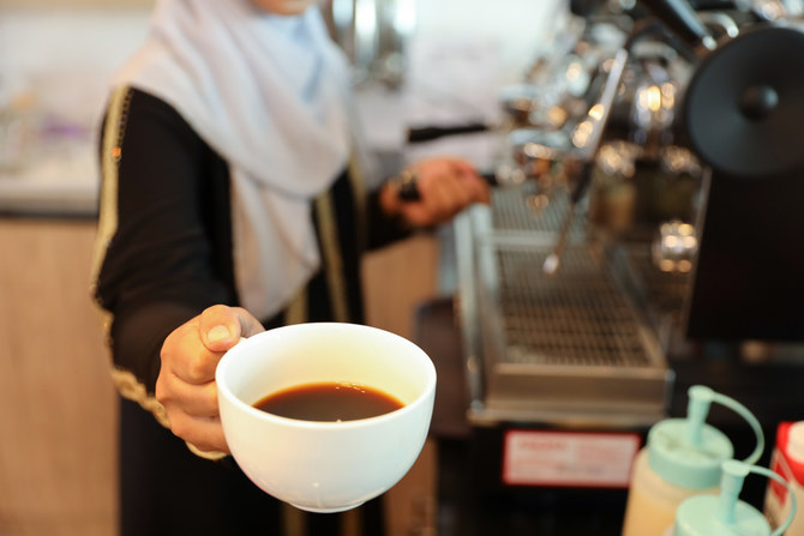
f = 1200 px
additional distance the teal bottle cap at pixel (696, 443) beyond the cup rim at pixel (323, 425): 170 mm
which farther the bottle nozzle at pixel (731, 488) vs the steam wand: the steam wand
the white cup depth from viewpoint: 593 mm
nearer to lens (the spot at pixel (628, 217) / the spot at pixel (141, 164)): the spot at pixel (141, 164)
